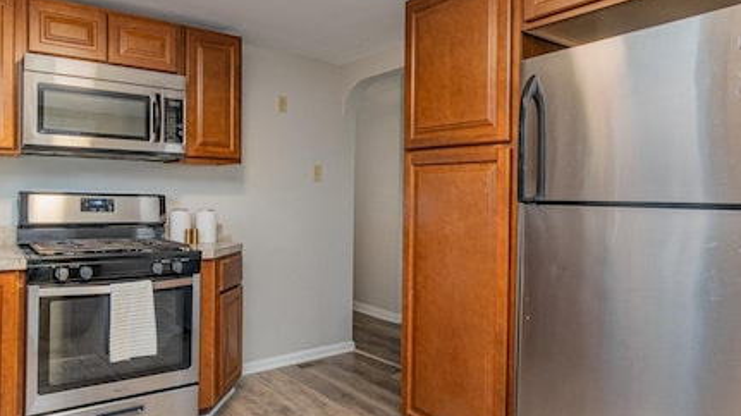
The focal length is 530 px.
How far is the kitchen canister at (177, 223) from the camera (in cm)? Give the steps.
Endpoints: (180, 208), (179, 242)
Actual span: about 20.3 cm
Apparent span = sqrt((180 - 179)^2 + (242 - 208)^2) = 34 px
Distance = focal length * actual span / apparent span = 530 * 20.3 / 34 = 316.4 cm
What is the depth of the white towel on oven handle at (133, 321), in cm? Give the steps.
Endpoints: (127, 282), (134, 358)
Actual span: about 35.5 cm
Apparent span = sqrt((134 - 127)^2 + (358 - 282)^2) = 76 px
Distance = focal length * actual span / apparent span = 530 * 35.5 / 76 = 247.6 cm
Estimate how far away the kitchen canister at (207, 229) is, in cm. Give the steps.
Endpoints: (205, 209), (207, 244)
Actual span: about 20.6 cm
Apparent span = sqrt((207 - 205)^2 + (244 - 209)^2) = 35 px
Distance = focal length * actual span / apparent span = 530 * 20.6 / 35 = 311.9 cm
